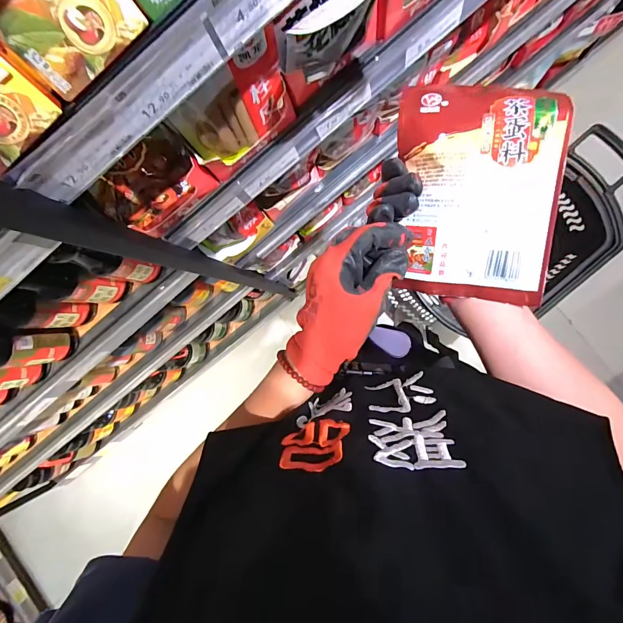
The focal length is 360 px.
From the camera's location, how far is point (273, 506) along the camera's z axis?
21.1cm

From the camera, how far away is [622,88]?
4.139 ft

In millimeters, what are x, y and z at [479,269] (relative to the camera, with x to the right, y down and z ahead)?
(145, -36, 307)

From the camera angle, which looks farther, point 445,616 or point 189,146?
point 189,146

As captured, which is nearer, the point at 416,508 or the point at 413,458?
the point at 416,508

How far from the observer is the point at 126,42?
0.251 meters

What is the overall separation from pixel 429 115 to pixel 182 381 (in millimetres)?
1141

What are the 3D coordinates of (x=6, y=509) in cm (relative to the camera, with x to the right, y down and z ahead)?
(-89.5, 58.0, 104.4)

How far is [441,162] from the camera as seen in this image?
30.0 centimetres

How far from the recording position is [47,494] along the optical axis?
4.044ft

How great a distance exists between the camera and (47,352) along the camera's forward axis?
1.837 ft

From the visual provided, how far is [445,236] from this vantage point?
1.005 ft

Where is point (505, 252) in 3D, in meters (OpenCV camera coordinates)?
(0.161, -0.049, 0.296)

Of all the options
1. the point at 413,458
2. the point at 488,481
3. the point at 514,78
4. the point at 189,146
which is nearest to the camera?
the point at 488,481

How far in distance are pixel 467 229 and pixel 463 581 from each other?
0.804 feet

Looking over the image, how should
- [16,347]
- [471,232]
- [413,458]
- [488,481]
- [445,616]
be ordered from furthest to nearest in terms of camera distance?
[16,347] > [471,232] > [413,458] > [488,481] > [445,616]

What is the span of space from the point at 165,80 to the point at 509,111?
0.901 feet

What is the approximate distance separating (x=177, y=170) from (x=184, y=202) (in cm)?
4.0

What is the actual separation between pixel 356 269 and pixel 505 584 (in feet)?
0.682

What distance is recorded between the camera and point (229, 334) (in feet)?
3.967

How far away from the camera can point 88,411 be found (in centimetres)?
93.1

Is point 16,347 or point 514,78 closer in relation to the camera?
point 16,347

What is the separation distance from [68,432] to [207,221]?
0.804m
